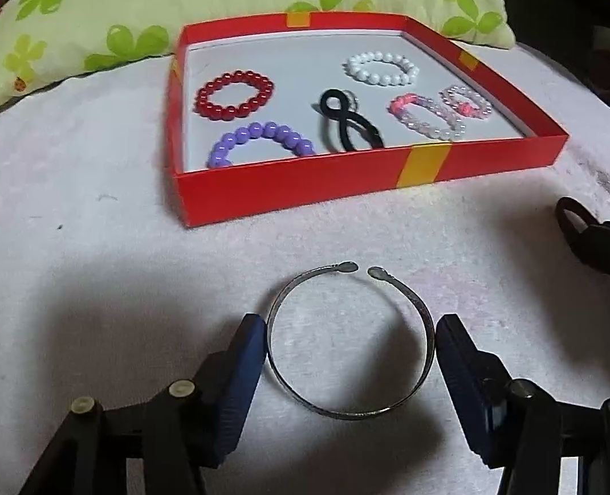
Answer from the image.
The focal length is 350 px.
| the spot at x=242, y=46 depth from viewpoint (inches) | 12.1 |
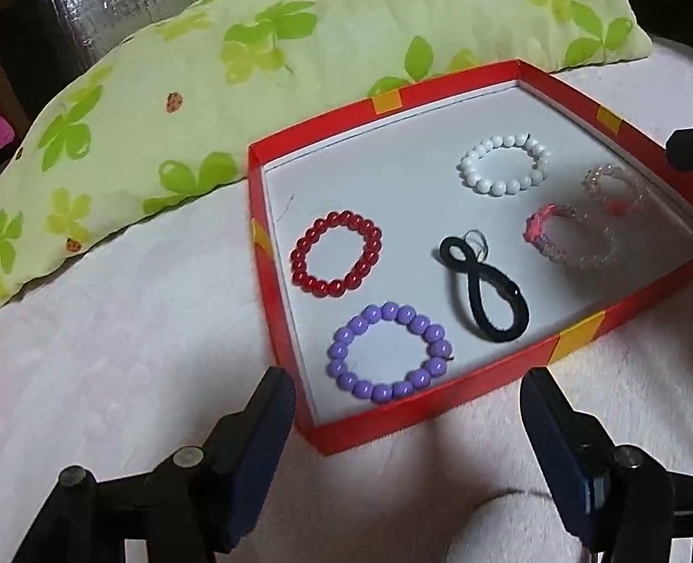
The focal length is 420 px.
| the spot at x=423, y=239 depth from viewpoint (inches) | 9.8 |
